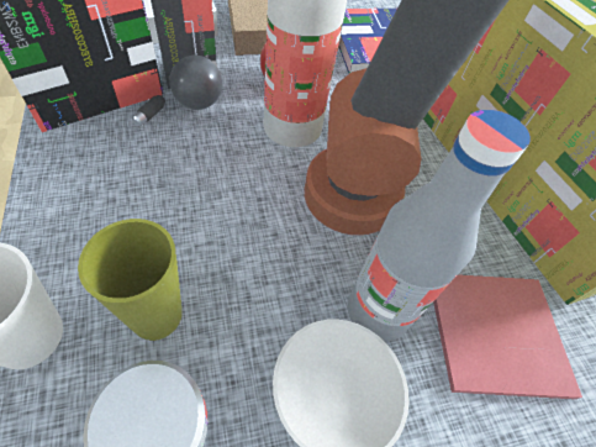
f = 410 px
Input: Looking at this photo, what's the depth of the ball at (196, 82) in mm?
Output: That's 473 millimetres.
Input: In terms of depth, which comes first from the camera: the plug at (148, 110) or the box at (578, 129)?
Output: The box is closer to the camera.
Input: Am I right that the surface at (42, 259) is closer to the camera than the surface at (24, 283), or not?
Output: No
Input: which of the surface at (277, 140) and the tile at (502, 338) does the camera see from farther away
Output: The surface at (277, 140) is further away.
